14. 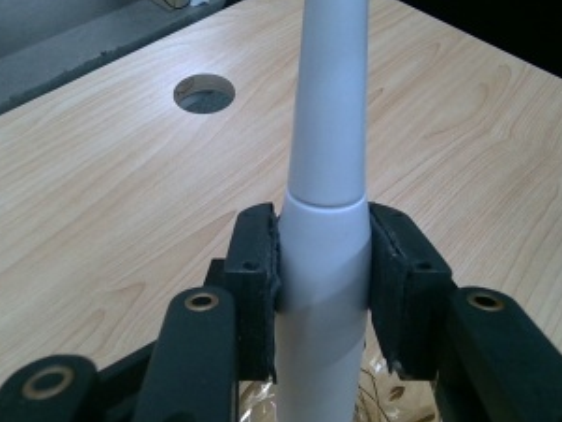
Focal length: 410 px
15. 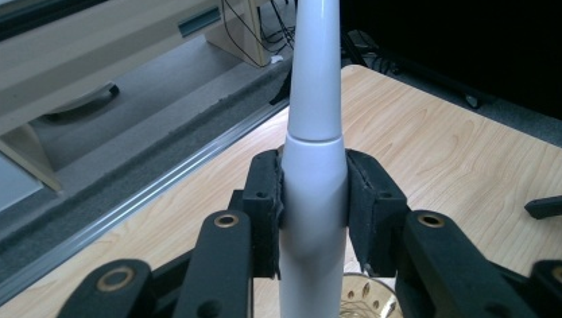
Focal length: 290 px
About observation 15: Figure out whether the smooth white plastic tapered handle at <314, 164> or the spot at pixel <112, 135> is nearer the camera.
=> the smooth white plastic tapered handle at <314, 164>
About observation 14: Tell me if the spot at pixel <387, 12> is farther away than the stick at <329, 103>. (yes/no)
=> yes
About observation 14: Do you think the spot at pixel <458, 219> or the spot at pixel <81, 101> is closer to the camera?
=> the spot at pixel <458, 219>
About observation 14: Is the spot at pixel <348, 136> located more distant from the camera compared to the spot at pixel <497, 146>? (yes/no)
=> no
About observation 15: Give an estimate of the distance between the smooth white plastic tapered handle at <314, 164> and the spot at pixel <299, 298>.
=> around 57 millimeters
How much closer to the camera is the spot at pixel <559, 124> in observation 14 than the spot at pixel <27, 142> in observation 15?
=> 984 millimeters
